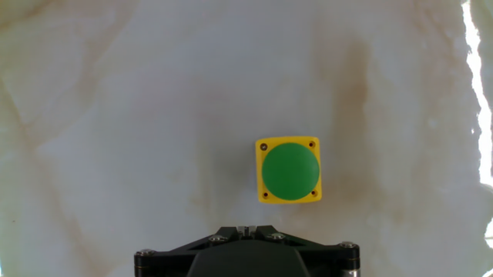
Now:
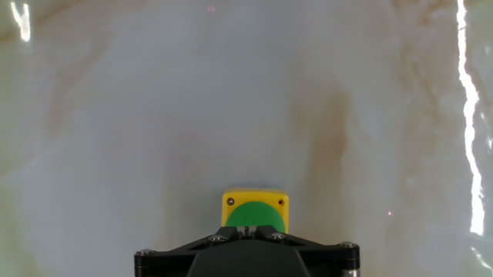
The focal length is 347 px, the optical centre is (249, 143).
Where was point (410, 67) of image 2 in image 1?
[423, 12]
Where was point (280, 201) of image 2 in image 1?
[311, 144]
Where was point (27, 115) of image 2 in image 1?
[58, 86]
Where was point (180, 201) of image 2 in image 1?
[211, 157]
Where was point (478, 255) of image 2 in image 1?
out of view
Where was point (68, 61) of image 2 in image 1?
[94, 31]
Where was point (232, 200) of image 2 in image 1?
[265, 145]
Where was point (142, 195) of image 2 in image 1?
[175, 155]
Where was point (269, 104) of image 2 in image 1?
[290, 58]
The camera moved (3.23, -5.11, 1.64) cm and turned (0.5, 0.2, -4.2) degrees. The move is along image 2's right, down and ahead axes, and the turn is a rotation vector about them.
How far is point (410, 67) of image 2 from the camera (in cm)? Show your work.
Same point in image 1: (423, 12)
Lens distortion: small
Corrected for the turn = (423, 12) rotated by (-0.5, -0.2, 4.2) degrees = (430, 29)
Disparity in y = 29 - 67 = -38 px
Pixels from centre = 29 - 143 = -114 px
Depth = (focal length * move down - pixels from centre * move ahead) / disparity = (347 * (-5.11) - (-114) * 1.64) / (-38) = (-1773.17 - (-186.96)) / (-38) = -1586.21 / (-38) = 41.7 cm
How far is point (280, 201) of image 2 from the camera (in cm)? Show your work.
Same point in image 1: (311, 144)
Lens distortion: small
Corrected for the turn = (311, 144) rotated by (-0.5, -0.2, 4.2) degrees = (309, 152)
Disparity in y = 152 - 201 = -49 px
Pixels from centre = 152 - 143 = 9 px
Depth = (focal length * move down - pixels from centre * move ahead) / disparity = (347 * (-5.11) - 9 * 1.64) / (-49) = (-1773.17 - 14.76) / (-49) = -1787.93 / (-49) = 36.5 cm
